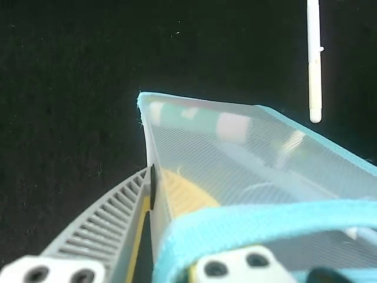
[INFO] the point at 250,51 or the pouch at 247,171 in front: the pouch at 247,171
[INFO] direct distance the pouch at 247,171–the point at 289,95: 12.9 cm
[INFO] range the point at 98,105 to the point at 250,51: 15.8 cm
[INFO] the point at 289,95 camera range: 27.2 cm
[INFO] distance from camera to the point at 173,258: 7.7 cm
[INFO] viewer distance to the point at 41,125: 25.7 cm
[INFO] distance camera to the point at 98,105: 26.0 cm
